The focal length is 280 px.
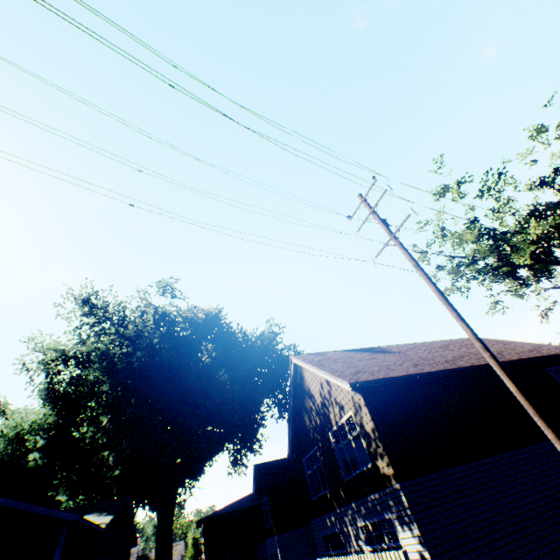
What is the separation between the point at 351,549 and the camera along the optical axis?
478 inches

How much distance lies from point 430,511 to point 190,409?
29207mm

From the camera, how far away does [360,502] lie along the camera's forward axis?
1148 centimetres

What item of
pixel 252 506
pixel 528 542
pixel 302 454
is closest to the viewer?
pixel 528 542

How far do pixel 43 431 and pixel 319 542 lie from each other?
22.4m

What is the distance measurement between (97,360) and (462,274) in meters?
35.8

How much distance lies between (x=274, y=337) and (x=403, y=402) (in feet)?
94.4

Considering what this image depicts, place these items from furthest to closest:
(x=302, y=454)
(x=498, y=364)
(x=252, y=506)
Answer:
(x=252, y=506)
(x=302, y=454)
(x=498, y=364)

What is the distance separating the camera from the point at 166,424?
28.2m

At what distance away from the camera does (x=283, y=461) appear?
28.6 meters

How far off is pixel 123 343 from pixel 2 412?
49338mm

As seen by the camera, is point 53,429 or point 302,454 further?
point 53,429

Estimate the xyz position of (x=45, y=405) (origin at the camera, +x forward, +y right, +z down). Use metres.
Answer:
(25.48, -21.30, 11.43)

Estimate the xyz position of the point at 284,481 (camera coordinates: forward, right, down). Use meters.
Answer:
(25.27, 0.43, 18.20)

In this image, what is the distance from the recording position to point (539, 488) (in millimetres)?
10211

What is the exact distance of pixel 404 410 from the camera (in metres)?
11.3

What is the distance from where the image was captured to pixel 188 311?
34750 mm

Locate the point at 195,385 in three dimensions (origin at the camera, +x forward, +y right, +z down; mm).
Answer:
(30047, -9061, 11315)

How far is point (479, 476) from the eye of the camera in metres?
10.1

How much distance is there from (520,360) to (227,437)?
30.8 meters

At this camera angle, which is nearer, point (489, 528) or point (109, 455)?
point (489, 528)

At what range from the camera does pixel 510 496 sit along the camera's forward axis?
386 inches

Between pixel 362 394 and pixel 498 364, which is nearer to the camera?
pixel 498 364
